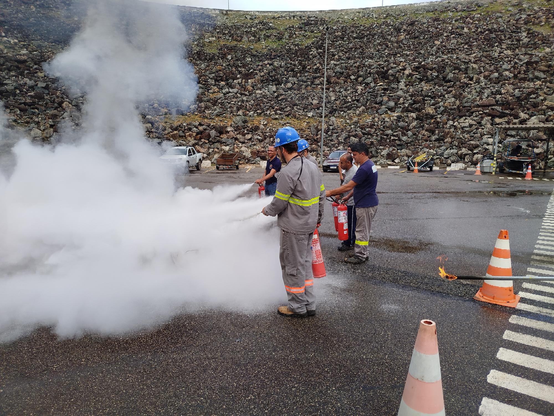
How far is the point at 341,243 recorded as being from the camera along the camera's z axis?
22.9 ft

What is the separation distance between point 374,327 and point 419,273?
6.57 feet

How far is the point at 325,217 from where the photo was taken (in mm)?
9859

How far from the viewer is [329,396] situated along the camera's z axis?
275 centimetres

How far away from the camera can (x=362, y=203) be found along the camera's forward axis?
5785 millimetres

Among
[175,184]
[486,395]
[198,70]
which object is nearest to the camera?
[486,395]

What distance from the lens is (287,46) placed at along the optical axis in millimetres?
45406

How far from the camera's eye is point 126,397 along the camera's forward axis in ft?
9.04

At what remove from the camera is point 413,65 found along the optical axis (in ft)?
123

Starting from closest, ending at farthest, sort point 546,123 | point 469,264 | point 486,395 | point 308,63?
1. point 486,395
2. point 469,264
3. point 546,123
4. point 308,63

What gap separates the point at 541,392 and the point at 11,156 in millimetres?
8594

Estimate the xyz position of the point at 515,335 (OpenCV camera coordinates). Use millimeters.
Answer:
(2438, 1306, 3621)

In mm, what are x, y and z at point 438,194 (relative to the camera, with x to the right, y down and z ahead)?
(6255, -520, 13719)

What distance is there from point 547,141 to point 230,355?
26.9 m

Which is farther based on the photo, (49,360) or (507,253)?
(507,253)

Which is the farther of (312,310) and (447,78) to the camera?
(447,78)

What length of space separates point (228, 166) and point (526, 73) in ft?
95.3

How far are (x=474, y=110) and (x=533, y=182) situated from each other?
15.3 meters

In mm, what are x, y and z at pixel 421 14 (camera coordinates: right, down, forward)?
(20185, -27087, 49625)

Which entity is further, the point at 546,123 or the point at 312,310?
the point at 546,123

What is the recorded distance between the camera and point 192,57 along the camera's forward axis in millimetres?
31547

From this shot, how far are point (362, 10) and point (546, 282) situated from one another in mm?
60268

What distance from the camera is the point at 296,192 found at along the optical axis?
12.8ft
